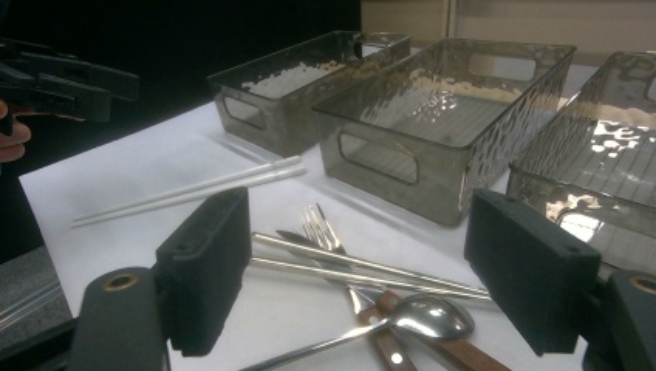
[INFO] foreground pick, the spot at column 485, row 87 vs the spot at column 273, row 328: spot at column 273, row 328
[INFO] foreground pick, the spot at column 314, row 212 vs the spot at column 494, row 121: spot at column 494, row 121
[INFO] foreground pick, the spot at column 563, row 133 vs the spot at column 577, row 303: spot at column 577, row 303
[INFO] distance between the spot at column 485, row 87 and the spot at column 314, row 212 (m): 0.306
[INFO] distance the spot at column 494, row 121 to the spot at column 273, row 328 (m): 0.217
[INFO] range to the spot at column 129, row 138 (m): 0.501
[INFO] line length the spot at column 129, row 138 to the spot at column 563, row 133 (m): 0.543
